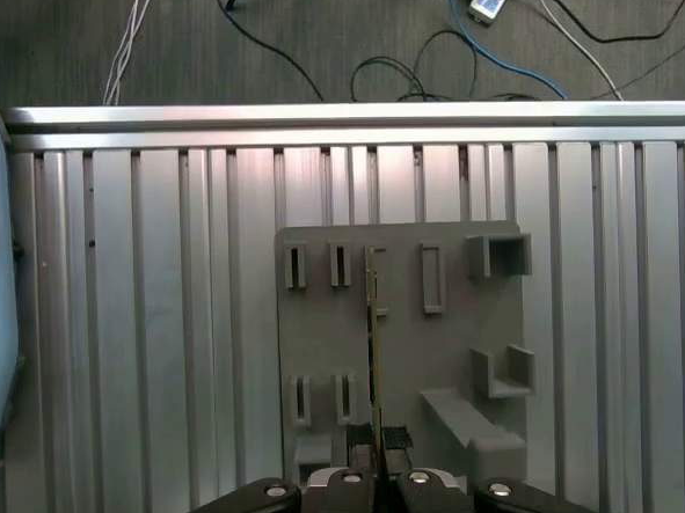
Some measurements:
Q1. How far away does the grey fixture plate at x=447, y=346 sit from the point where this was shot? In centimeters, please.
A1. Approx. 38.4 cm

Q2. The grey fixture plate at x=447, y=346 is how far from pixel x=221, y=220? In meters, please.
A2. Approx. 0.218 m

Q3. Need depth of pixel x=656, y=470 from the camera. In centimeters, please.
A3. Approx. 39.6 cm

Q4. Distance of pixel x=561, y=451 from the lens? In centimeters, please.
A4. Approx. 39.6 cm

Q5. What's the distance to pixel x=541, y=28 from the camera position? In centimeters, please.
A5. Approx. 126.4 cm

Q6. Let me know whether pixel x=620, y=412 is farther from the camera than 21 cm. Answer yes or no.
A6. Yes

